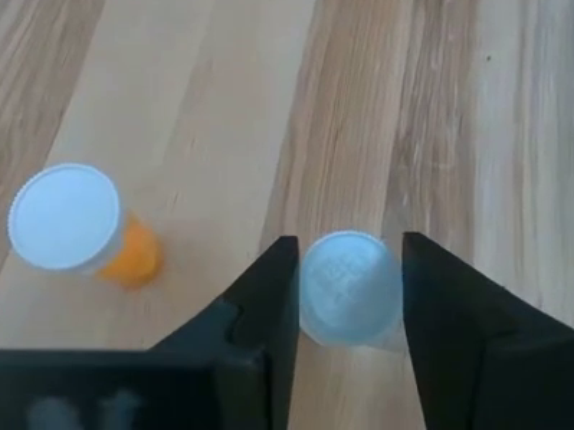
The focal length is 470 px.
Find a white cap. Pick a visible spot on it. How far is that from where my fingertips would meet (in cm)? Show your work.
Where the fingertips would meet: at (326, 253), depth ~ 10.9 cm
White cap: at (66, 212), depth ~ 11.0 cm
Ahead = object depth - fingertip depth = 11.0 - 10.9 = 0.1 cm
Right of the fingertips ~ -6.2 cm
Down from the fingertips ~ -0.9 cm
Straight-line distance = sqrt(ahead**2 + right**2 + down**2) = sqrt(0.1**2 + (-6.2)**2 + (-0.9)**2) = 6.3 cm
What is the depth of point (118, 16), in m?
0.201
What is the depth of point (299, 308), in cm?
10.6
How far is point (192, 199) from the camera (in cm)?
17.6
